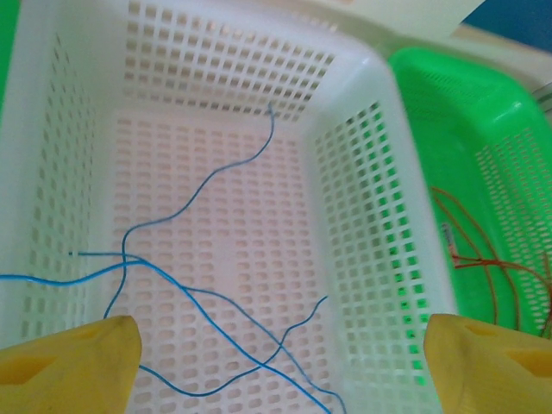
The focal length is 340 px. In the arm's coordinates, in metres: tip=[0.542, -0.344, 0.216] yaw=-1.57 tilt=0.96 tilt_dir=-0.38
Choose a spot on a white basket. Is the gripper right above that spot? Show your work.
White basket: pixel (134, 97)
Going straight down, the gripper lands at: (167, 348)
Gap right in the picture ≈ -0.052 m
Gap up in the picture ≈ 0.191 m
Picture right, in the arm's axes = (cos(yaw), sin(yaw)) = (cos(-1.57), sin(-1.57)) = (0.001, -1.000)
Picture up, in the arm's axes = (-sin(yaw), cos(yaw)) = (1.000, 0.001)
Move = gap right × picture right + gap up × picture up = -0.052 × (0.001, -1.000) + 0.191 × (1.000, 0.001) = (0.191, 0.052) m
Target = tip + move = (0.542, -0.344) + (0.191, 0.052) = (0.733, -0.292) m
Length of the move = √(0.191² + 0.052²) = 0.198 m
Lined up (within 0.02 m)? 0.198 ≥ 0.02, so no
